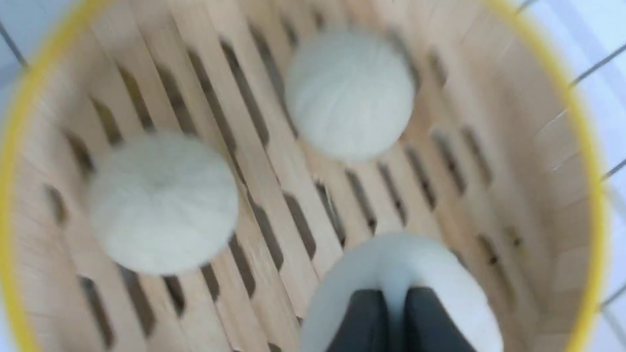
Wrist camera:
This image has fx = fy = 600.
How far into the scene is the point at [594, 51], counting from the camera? Roughly 31.1 cm.
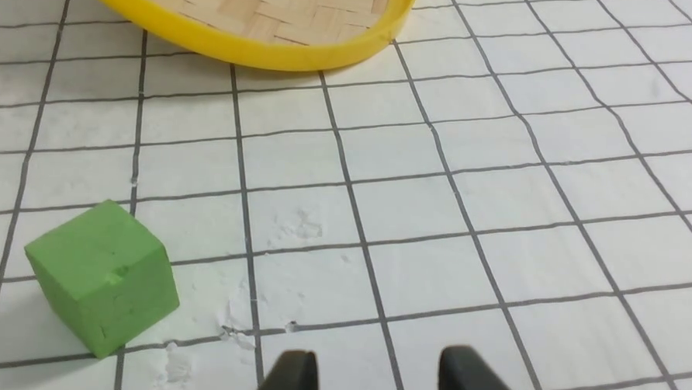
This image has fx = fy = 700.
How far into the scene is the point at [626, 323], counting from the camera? Roughly 26.5 cm.
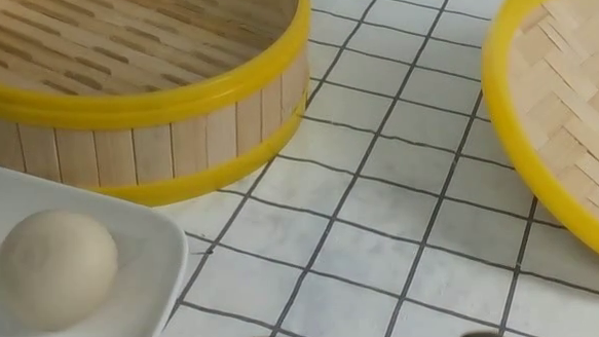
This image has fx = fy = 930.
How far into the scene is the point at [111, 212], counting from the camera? Roughly 44.5 cm.
